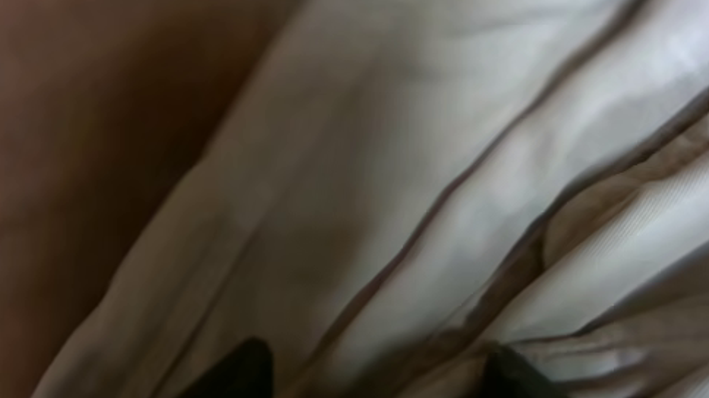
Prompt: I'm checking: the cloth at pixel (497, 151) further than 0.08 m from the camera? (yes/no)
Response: Yes

